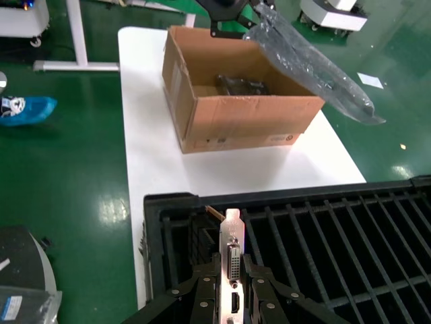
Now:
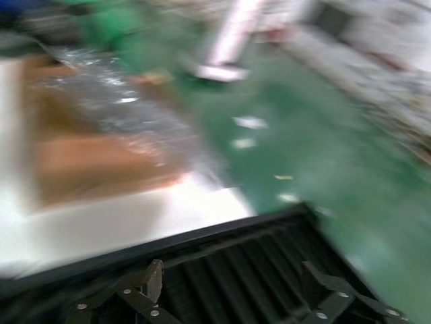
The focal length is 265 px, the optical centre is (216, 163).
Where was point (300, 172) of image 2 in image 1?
[427, 143]
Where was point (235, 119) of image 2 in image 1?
[352, 77]
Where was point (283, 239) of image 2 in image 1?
[408, 209]
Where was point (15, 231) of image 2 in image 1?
[175, 167]
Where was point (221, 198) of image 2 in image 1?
[341, 161]
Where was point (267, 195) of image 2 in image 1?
[381, 165]
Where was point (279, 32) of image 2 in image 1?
out of view
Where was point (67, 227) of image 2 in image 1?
[208, 169]
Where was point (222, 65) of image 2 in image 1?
[345, 12]
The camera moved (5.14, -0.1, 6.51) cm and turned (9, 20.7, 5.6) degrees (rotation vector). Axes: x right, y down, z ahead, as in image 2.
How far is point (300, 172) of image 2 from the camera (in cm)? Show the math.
In image 1: (427, 143)
Lens distortion: small
Corrected for the turn = (427, 143) rotated by (-9, -20.7, -5.6) degrees = (300, 172)
Disparity in x = 300 − 300 = 0 px, too small to triangulate
Depth by eye ≈ 260.9 cm
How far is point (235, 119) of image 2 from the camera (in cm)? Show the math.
In image 1: (352, 77)
Lens distortion: small
Corrected for the turn = (352, 77) rotated by (-9, -20.7, -5.6) degrees = (238, 121)
Disparity in x = 238 − 235 = 3 px, too small to triangulate
Depth by eye ≈ 284.7 cm
